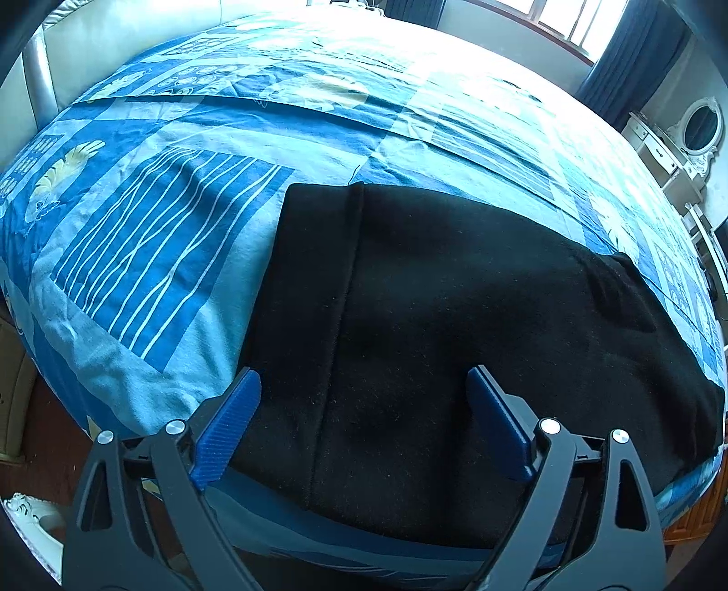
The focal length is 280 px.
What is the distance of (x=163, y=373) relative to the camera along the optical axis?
0.353ft

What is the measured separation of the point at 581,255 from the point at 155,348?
0.271 meters

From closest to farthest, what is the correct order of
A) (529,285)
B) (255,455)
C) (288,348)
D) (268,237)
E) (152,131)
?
(255,455)
(288,348)
(529,285)
(268,237)
(152,131)

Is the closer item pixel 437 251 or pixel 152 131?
pixel 437 251

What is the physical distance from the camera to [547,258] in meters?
0.144

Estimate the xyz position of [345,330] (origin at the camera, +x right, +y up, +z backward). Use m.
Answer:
(-0.008, -0.015, -0.112)

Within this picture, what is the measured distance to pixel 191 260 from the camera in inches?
5.44

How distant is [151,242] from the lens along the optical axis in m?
0.138

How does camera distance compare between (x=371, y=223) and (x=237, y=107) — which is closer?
(x=371, y=223)

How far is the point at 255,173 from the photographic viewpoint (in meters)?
0.175

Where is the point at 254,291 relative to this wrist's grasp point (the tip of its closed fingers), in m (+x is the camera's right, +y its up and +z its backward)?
(-0.056, 0.036, -0.004)

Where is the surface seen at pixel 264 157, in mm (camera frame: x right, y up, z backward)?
(-76, 104, -186)

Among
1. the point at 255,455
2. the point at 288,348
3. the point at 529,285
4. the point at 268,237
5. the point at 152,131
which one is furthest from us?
the point at 152,131

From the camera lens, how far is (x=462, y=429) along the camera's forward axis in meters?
0.098

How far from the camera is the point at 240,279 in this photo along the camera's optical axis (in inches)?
5.37

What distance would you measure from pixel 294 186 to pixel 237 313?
74 millimetres

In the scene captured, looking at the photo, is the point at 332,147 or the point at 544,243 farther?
the point at 332,147

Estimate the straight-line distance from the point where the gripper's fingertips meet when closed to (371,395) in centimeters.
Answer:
3.0

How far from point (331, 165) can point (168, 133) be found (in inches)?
7.21

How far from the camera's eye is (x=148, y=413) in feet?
0.318

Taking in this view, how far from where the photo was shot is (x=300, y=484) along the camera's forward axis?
80mm

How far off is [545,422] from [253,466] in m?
0.100

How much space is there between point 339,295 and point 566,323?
0.126 m

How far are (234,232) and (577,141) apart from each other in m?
0.673

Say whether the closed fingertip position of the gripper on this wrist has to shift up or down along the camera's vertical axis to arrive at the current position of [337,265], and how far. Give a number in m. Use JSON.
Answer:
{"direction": "up", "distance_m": 0.048}

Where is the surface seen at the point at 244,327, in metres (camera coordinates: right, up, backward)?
(-0.058, -0.016, -0.127)

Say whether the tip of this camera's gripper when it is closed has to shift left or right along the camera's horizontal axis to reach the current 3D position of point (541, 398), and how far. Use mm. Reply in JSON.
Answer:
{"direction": "right", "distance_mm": 85}
